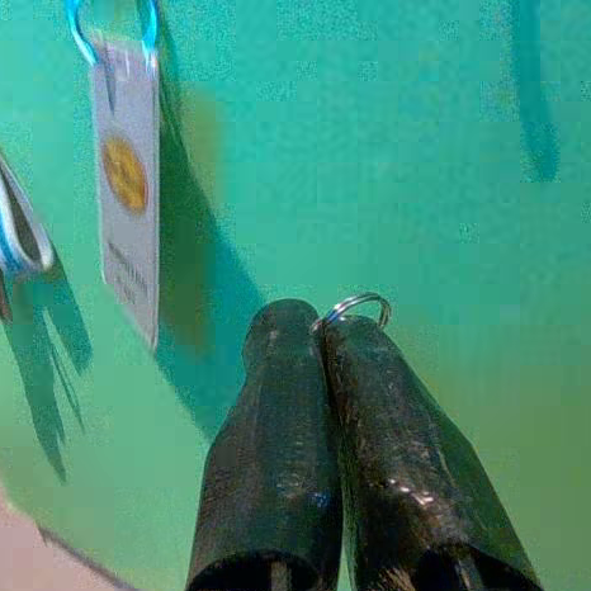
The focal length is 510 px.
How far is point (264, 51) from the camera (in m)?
0.114
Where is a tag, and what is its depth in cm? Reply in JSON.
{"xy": [126, 75], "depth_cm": 12.3}
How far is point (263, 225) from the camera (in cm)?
13.4
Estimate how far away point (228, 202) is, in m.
0.136
